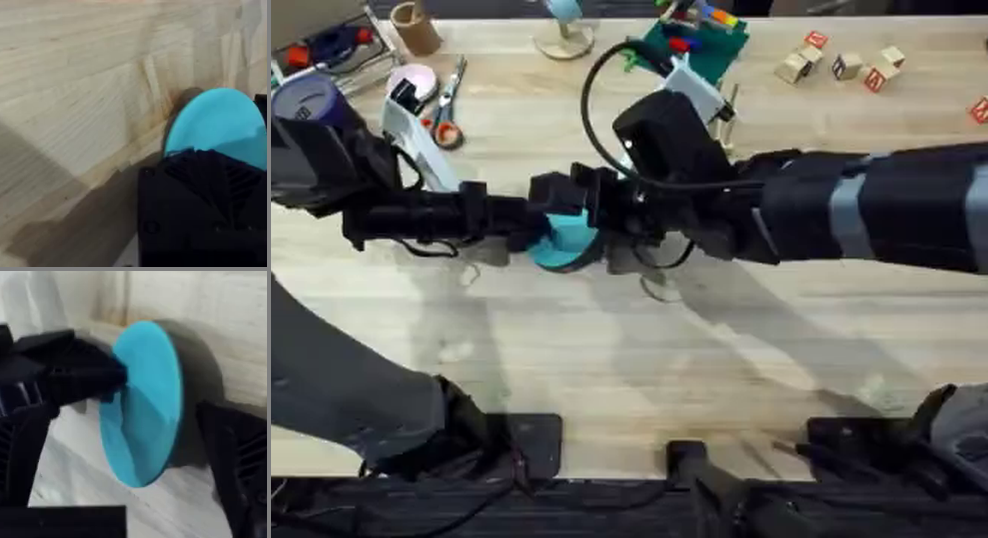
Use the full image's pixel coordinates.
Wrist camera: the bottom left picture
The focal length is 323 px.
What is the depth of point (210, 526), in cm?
22.7
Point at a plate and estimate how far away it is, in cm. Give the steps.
Position in the image: (142, 405)
Endpoints: (136, 487), (145, 322)
Span in pixels = √((145 - 136)² + (487 - 322)²) = 165 px
Actual span ≈ 11.0 cm
Depth = focal length · actual span / span in pixels = 323 · 11.0 / 165 = 21.5 cm
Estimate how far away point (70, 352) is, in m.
0.260
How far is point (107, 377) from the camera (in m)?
0.238
